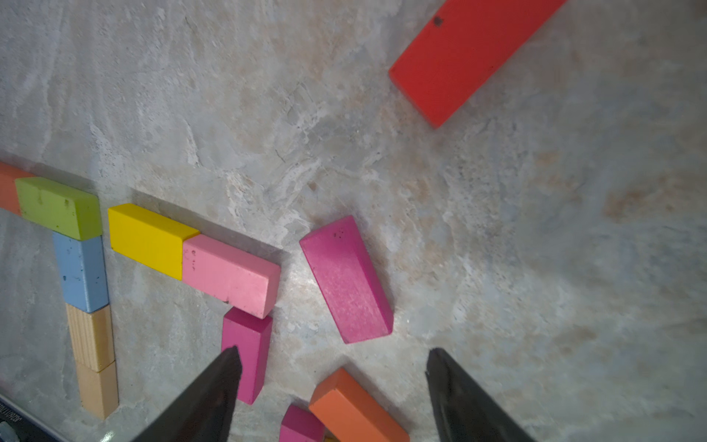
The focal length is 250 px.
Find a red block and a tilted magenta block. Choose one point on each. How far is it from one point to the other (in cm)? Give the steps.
Red block: pixel (466, 54), depth ≈ 9.4 cm
Tilted magenta block: pixel (345, 278), depth ≈ 12.8 cm
Offset across the image ≈ 9.8 cm
Depth offset = 12.8 - 9.4 = 3.4 cm
Distance = sqrt(offset across the image^2 + depth offset^2) = sqrt(9.8^2 + 3.4^2) = 10.4 cm
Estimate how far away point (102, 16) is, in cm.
15.0
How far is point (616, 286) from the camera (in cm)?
11.2
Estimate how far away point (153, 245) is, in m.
0.161
